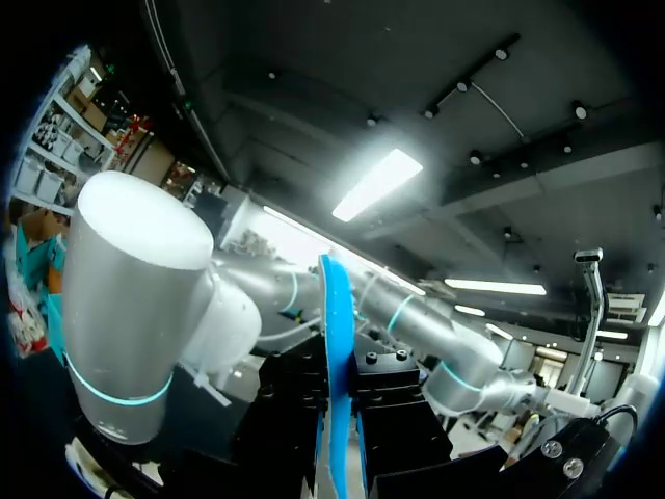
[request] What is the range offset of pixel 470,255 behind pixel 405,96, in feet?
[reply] 5.7 ft
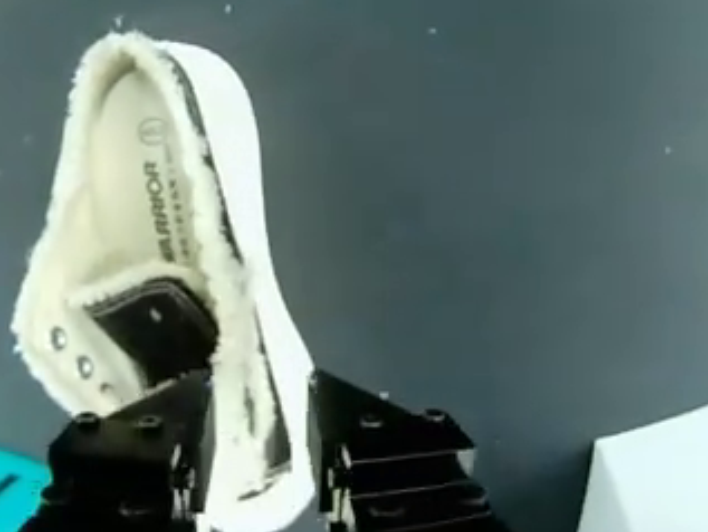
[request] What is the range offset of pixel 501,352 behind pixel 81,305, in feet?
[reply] 0.2 ft
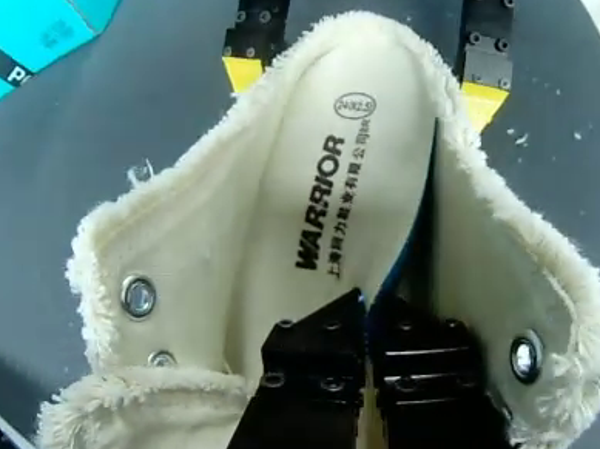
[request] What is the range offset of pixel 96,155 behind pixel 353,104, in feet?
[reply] 0.3 ft
